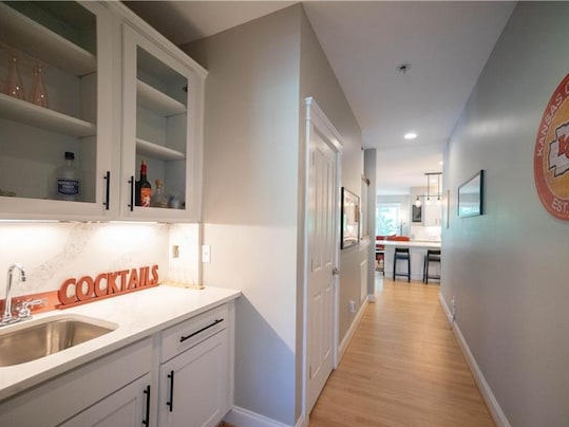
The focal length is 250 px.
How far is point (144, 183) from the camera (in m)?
1.42
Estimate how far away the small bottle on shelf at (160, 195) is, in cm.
158.4
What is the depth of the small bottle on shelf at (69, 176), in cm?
116.7
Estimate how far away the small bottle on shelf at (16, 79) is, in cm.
105.1
